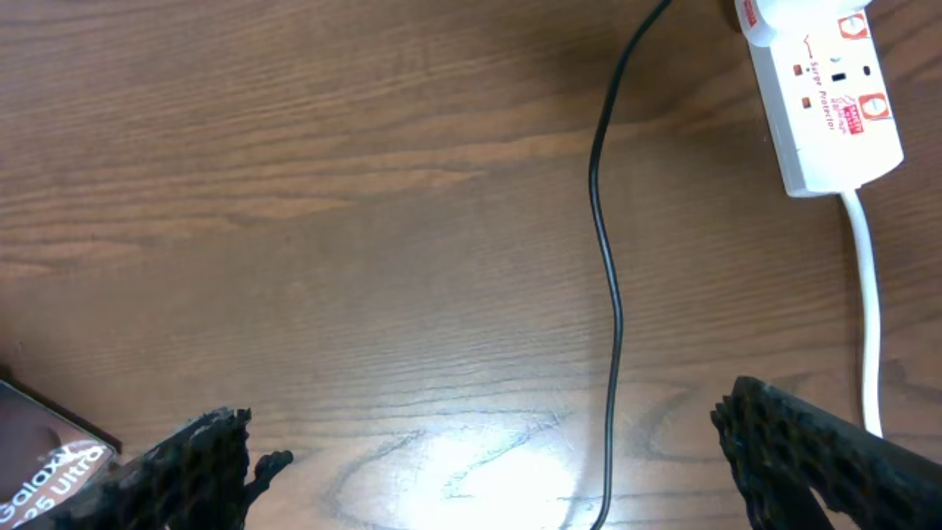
Input: how far to strafe and how far to raise or lower to aim at the white adapter at pixel (x=832, y=124)
Answer in cm.
Output: right 23.2, then up 2.6
Input: How far ahead along the tool axis is the white adapter at pixel (x=832, y=124) from the TCP? Answer in cm.
Output: 24.1
